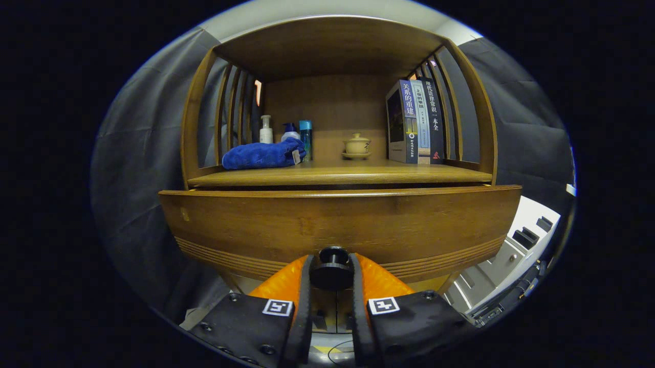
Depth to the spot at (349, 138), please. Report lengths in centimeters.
62.2 cm

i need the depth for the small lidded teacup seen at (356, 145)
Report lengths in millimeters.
540 mm

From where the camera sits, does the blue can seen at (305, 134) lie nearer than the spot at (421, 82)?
no

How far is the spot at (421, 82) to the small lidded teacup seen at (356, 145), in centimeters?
32.6 cm

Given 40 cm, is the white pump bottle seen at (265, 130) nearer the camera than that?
no

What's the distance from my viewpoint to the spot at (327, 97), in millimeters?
581 mm

